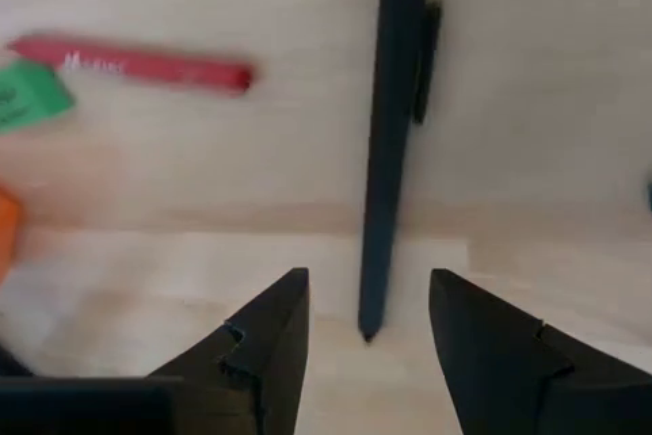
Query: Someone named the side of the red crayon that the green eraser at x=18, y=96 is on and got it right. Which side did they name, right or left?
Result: left
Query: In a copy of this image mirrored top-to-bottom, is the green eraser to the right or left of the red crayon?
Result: left
